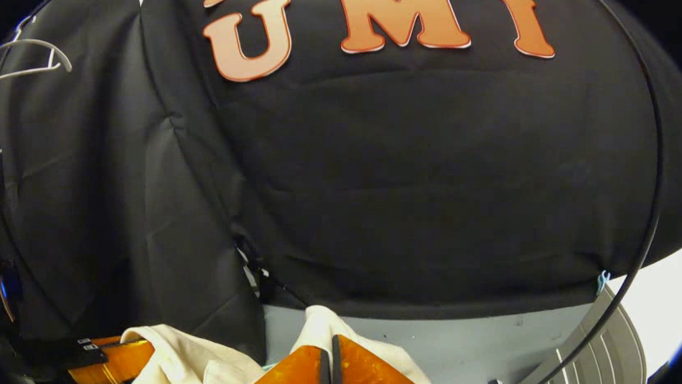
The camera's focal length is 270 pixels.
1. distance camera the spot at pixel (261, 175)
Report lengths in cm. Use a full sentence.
Looking through the camera, the spot at pixel (261, 175) is about 89.8 cm away.
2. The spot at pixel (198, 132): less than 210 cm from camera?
yes
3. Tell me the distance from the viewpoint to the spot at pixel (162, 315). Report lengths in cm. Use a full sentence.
The range from the camera to the spot at pixel (162, 315) is 66.0 cm.
